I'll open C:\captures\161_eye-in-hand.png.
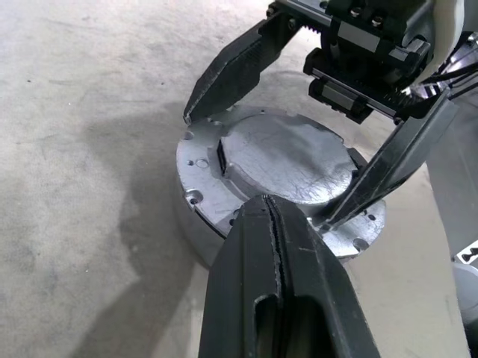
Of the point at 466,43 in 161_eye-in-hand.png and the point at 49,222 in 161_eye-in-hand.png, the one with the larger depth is the point at 466,43 in 161_eye-in-hand.png.
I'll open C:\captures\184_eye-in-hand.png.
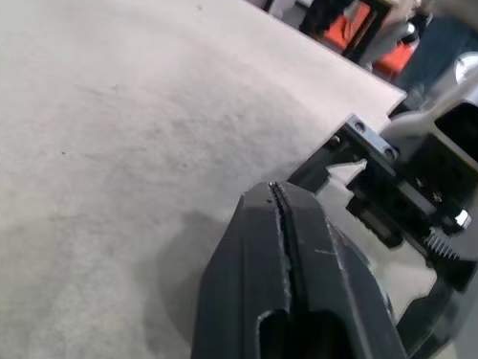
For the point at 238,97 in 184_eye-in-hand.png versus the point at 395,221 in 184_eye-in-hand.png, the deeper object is the point at 238,97 in 184_eye-in-hand.png.
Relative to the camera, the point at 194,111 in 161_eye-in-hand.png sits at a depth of thirteen centimetres.
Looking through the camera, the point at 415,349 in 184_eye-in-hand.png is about fourteen centimetres away.
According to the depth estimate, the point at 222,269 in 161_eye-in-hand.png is seven centimetres from the camera.
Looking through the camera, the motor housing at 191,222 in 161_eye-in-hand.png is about eleven centimetres away.
